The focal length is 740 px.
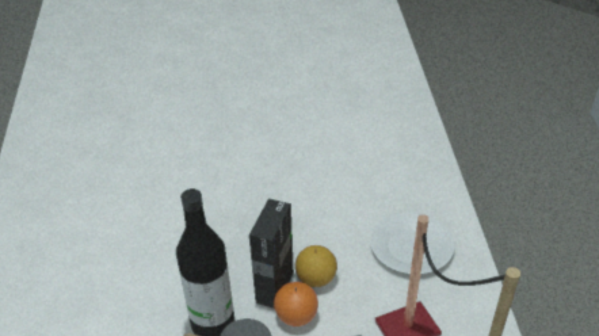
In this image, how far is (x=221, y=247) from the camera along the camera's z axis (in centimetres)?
110.6

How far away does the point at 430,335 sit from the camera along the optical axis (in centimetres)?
120.1

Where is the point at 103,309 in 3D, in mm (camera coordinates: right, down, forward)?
(-340, 246, 1265)

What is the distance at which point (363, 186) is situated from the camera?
1.479m

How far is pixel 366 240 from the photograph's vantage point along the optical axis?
1.373 meters

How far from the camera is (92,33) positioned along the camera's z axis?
1.917m

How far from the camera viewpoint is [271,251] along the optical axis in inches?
45.57

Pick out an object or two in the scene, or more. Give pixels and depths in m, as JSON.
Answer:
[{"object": "box", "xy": [271, 251], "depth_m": 1.158}, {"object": "plate", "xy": [400, 240], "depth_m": 1.366}]

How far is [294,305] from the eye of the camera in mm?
1190

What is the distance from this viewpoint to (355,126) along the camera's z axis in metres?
1.615
